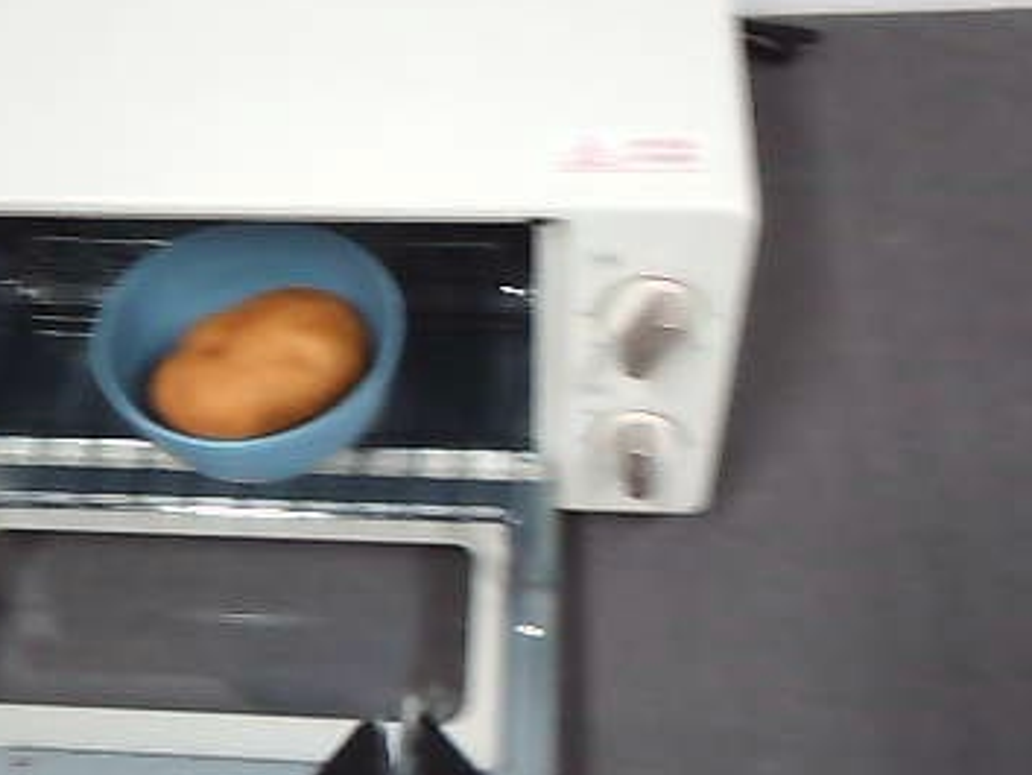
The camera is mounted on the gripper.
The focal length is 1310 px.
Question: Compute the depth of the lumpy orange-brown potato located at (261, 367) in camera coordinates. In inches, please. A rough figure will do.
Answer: It's about 20 in away.

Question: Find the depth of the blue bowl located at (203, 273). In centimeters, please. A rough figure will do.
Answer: Around 55 cm.

